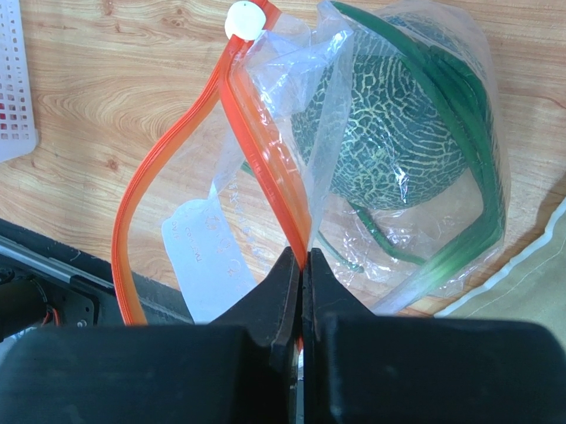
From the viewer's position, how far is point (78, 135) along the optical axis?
445mm

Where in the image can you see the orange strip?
(269, 159)

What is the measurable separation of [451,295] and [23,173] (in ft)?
1.70

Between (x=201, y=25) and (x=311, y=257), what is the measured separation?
30.9 cm

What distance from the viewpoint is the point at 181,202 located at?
0.40m

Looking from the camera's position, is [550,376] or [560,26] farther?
[560,26]

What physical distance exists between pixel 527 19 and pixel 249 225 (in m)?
0.28

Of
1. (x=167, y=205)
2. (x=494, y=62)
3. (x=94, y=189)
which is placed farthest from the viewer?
(x=94, y=189)

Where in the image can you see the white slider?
[241, 18]

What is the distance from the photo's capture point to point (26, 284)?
1.581ft

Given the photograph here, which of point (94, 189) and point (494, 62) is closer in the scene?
point (494, 62)

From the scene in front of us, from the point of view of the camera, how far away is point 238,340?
0.122 ft

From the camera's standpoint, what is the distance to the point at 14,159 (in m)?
0.50

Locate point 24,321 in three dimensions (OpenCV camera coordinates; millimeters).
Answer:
(-305, 129, 460)

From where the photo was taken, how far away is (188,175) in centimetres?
39.2

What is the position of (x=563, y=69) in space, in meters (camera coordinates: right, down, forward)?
(0.194, -0.099, 0.250)

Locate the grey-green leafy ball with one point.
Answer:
(388, 133)

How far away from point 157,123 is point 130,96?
4.4 cm

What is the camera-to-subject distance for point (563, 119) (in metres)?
0.26

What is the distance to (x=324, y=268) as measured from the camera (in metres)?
0.12
